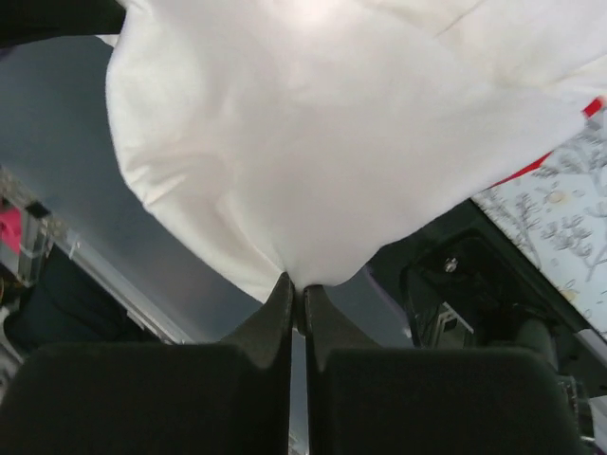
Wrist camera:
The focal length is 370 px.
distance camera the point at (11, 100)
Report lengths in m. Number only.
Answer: 0.490
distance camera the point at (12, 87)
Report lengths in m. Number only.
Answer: 0.476
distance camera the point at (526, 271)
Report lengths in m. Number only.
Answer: 0.312
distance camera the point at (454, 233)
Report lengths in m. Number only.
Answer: 0.321
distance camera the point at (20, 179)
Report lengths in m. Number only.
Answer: 0.590
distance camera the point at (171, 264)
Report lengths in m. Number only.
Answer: 0.534
